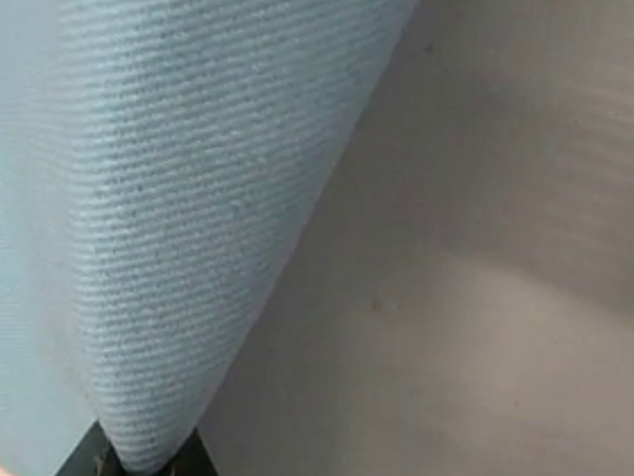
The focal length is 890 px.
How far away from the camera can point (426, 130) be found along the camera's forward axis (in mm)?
190

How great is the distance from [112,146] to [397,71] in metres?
0.081

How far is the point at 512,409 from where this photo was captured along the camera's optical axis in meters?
0.202

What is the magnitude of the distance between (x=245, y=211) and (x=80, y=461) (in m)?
0.043

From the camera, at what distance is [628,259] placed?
0.181 m

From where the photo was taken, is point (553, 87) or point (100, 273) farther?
point (553, 87)

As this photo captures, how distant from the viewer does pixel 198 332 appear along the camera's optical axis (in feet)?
0.425

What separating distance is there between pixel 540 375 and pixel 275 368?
2.57 inches

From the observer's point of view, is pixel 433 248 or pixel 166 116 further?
pixel 433 248

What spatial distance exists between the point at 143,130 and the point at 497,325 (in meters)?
0.103

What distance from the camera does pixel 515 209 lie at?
18.7cm

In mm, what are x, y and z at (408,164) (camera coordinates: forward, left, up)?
(194, -19, 15)

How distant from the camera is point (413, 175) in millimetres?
194

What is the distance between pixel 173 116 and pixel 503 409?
0.115 metres

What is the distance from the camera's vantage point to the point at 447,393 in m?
0.208

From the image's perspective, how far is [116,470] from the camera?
126mm

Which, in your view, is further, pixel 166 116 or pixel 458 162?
pixel 458 162

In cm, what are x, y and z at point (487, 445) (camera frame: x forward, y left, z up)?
(20.8, -3.9, -4.8)

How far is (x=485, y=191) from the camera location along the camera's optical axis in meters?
0.189

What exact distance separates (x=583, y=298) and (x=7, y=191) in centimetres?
14.2

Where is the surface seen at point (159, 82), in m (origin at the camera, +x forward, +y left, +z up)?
(0.120, 0.021, 0.021)
